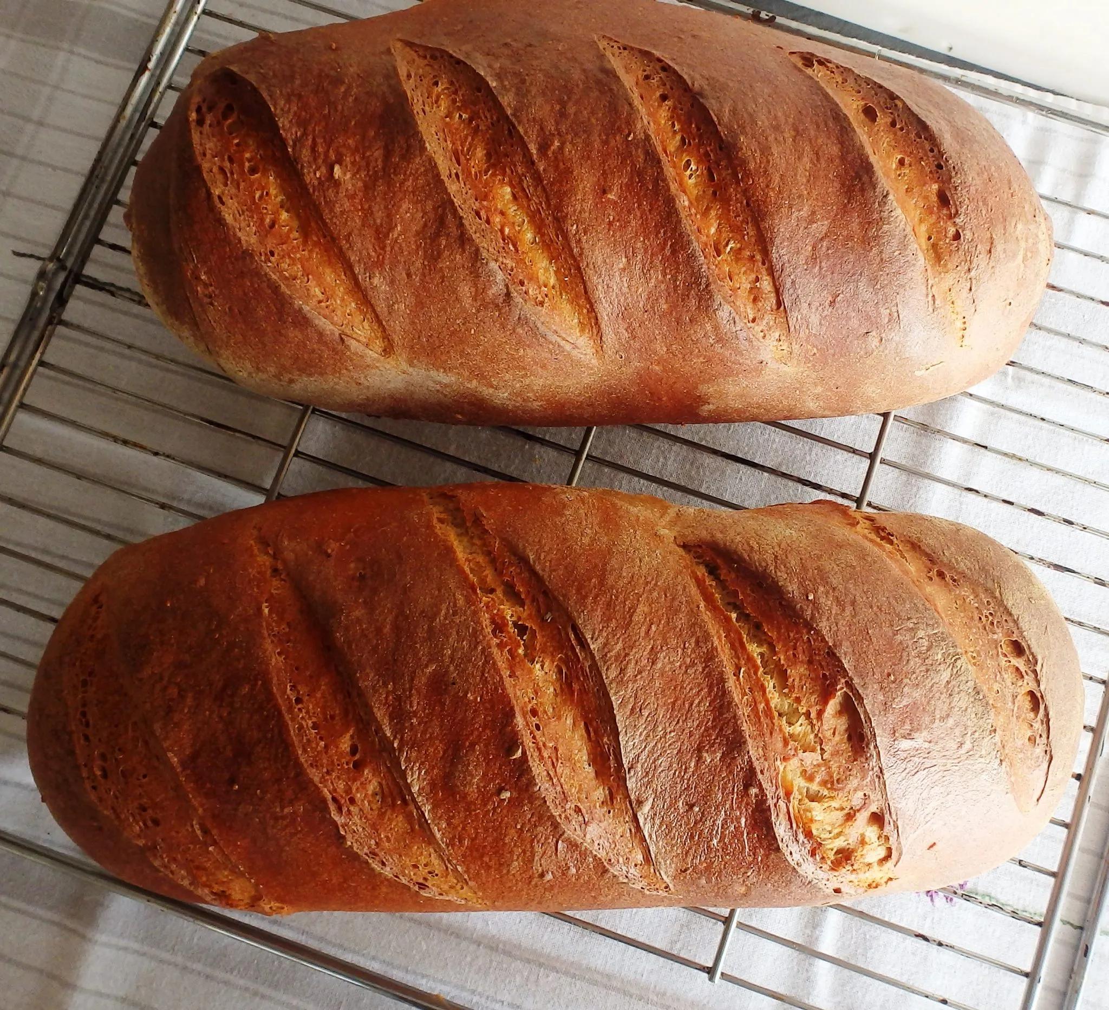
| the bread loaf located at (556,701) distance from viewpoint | 0.33 meters. |
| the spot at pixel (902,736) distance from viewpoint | 0.33 meters. |
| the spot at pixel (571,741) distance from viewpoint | 0.33 meters. |
